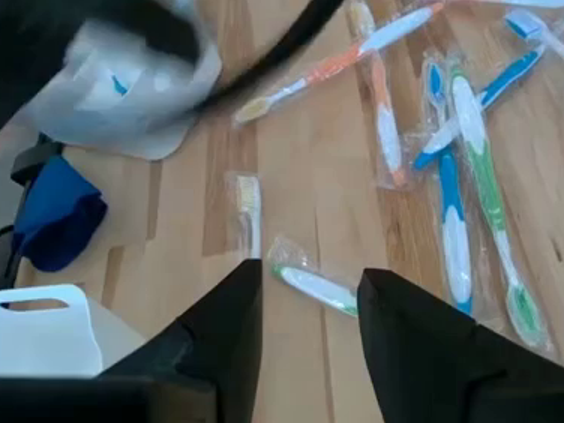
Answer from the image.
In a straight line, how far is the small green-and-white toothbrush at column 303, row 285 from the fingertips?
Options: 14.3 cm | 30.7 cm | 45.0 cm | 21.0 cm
21.0 cm
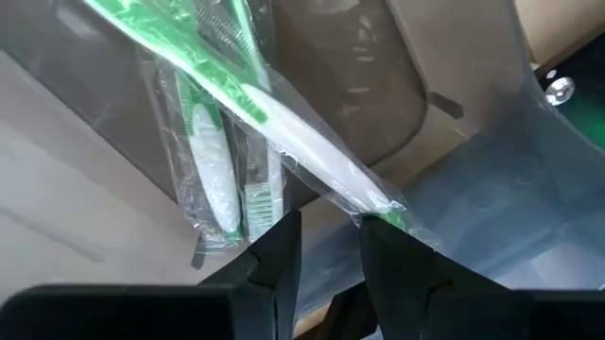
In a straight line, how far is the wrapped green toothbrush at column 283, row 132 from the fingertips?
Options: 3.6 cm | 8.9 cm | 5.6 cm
3.6 cm
